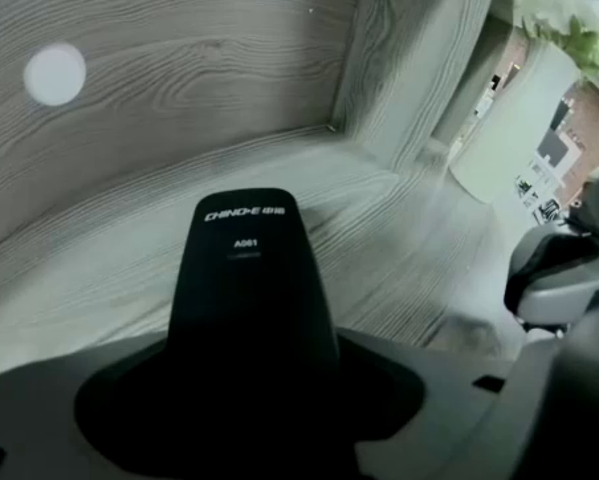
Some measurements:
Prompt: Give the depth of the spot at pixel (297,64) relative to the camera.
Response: Around 6.6 inches.

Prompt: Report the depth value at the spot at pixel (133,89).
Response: It's roughly 3.6 inches from the lens.

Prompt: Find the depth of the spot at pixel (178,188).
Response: Depth: 5.7 inches.

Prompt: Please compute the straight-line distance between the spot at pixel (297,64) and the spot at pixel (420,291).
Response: Approximately 9.3 inches.

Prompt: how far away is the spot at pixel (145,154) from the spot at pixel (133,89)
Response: 2.3 inches

